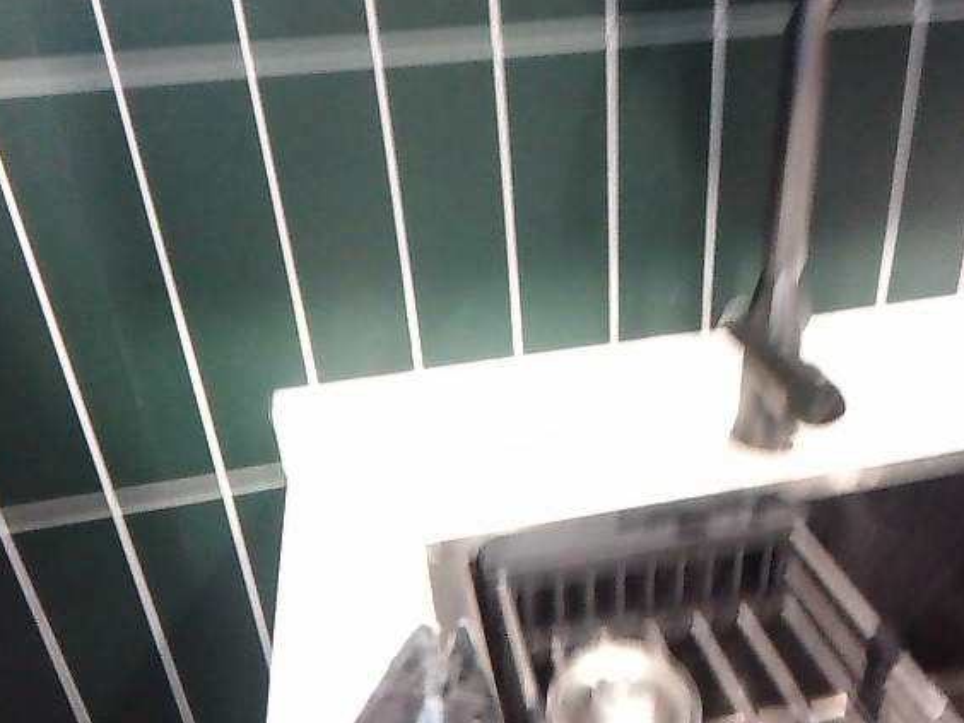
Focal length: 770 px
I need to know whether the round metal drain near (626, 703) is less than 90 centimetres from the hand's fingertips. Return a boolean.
True
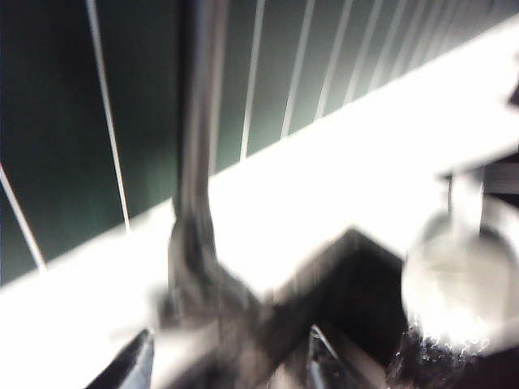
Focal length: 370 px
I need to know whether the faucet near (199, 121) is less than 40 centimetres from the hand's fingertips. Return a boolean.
True
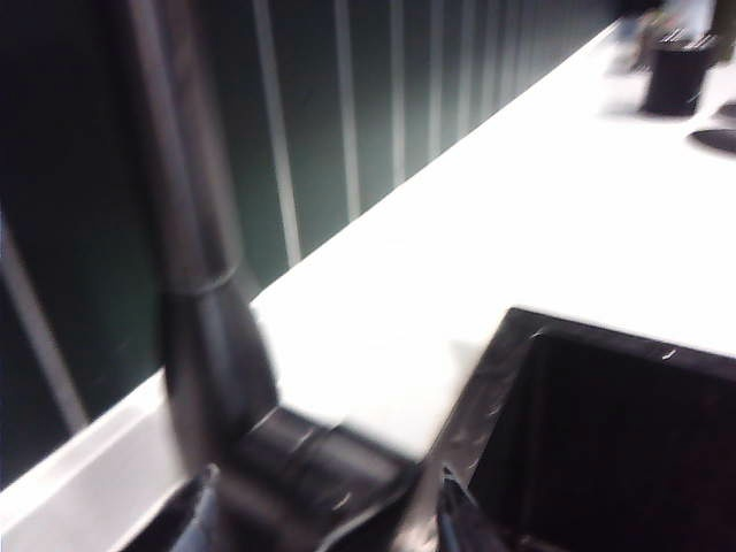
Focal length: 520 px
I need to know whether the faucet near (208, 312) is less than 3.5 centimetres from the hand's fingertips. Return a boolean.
False
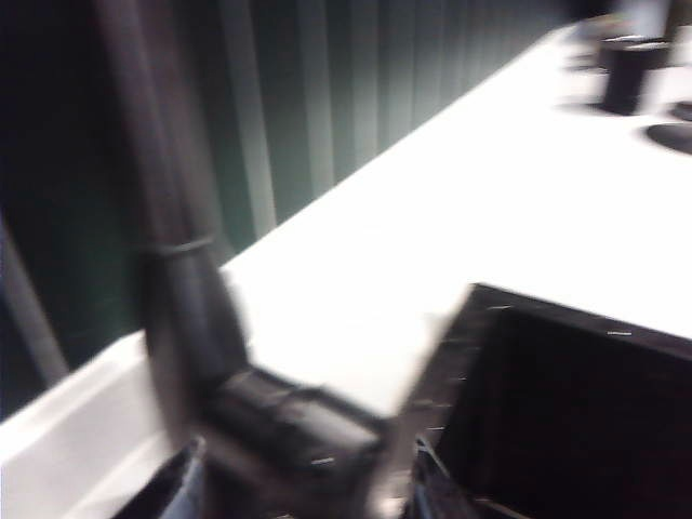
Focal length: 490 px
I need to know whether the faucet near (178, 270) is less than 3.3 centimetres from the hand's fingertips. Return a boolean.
False
